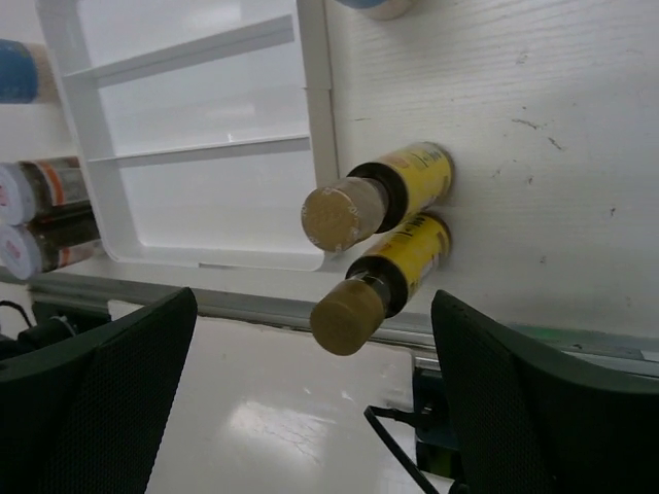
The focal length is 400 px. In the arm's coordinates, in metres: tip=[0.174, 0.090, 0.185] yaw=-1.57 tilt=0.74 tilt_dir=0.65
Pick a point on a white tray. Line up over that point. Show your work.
White tray: at (198, 107)
Where the gripper would land: (421, 221)
Gap right in the image ≈ -0.219 m
Gap up in the image ≈ 0.072 m
Image right, in the arm's axes = (cos(yaw), sin(yaw)) = (cos(-1.57), sin(-1.57)) = (0.001, -1.000)
Image up, in the arm's axes = (-sin(yaw), cos(yaw)) = (1.000, 0.001)
Move = gap right * image right + gap up * image up = -0.219 * (0.001, -1.000) + 0.072 * (1.000, 0.001) = (0.072, 0.219) m
New position = tip + move = (0.174, 0.090) + (0.072, 0.219) = (0.246, 0.309) m
Length of the move = sqrt(0.072^2 + 0.219^2) = 0.231 m
Already lined up (within 0.02 m)? 0.231 >= 0.02, so no
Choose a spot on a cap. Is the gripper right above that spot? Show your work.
Cap: at (344, 319)
Where the gripper would land: (421, 221)
Gap right in the image ≈ 0.001 m
Gap up in the image ≈ -0.020 m
Image right, in the arm's axes = (cos(yaw), sin(yaw)) = (cos(-1.57), sin(-1.57)) = (0.001, -1.000)
Image up, in the arm's axes = (-sin(yaw), cos(yaw)) = (1.000, 0.001)
Move = gap right * image right + gap up * image up = 0.001 * (0.001, -1.000) + (-0.020) * (1.000, 0.001) = (-0.020, -0.001) m
New position = tip + move = (0.174, 0.090) + (-0.020, -0.001) = (0.154, 0.089) m
Length of the move = sqrt((-0.020)^2 + (-0.001)^2) = 0.02002 m
Lined up (within 0.02 m)? 0.02002 >= 0.02, so no
